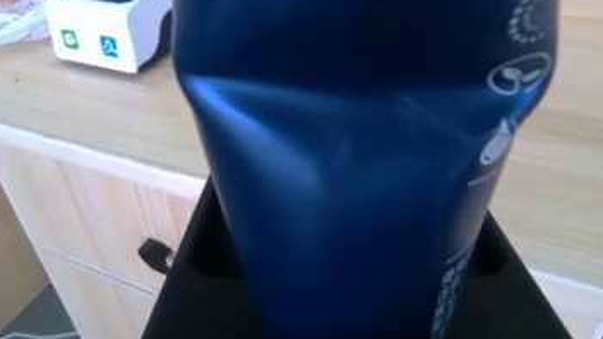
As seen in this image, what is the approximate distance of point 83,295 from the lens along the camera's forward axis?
1.714 ft

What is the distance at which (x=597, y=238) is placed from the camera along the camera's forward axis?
281 millimetres

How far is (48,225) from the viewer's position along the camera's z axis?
46.3cm

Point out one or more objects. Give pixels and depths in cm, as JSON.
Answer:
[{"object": "tube", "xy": [360, 28], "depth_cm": 4.7}]

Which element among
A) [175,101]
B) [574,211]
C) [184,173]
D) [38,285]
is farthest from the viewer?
[38,285]

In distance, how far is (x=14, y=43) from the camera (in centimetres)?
53.9

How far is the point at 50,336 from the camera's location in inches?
58.10

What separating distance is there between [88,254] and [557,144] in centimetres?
35.4

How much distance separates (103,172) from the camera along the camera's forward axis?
0.368 meters

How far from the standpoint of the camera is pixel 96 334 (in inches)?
22.69

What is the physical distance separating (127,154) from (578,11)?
374 mm

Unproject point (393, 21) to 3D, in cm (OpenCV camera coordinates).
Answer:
(0.8, -1.3, 4.7)

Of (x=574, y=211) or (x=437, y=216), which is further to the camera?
(x=574, y=211)

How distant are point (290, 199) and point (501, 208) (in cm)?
27.1

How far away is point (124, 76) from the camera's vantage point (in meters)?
0.463

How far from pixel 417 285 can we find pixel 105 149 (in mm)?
355

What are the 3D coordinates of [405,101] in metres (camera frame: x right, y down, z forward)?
(0.009, -0.006, 0.050)

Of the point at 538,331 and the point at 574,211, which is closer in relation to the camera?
the point at 538,331
